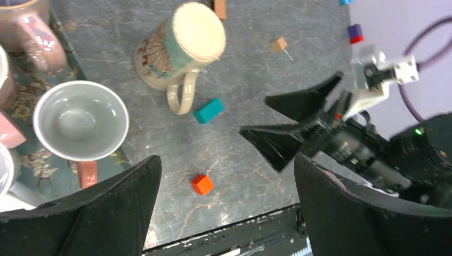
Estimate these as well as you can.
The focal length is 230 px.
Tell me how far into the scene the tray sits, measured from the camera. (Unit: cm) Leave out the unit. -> 28.7
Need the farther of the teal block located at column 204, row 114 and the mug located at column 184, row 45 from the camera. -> teal block
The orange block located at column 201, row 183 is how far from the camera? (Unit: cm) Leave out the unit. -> 39.6
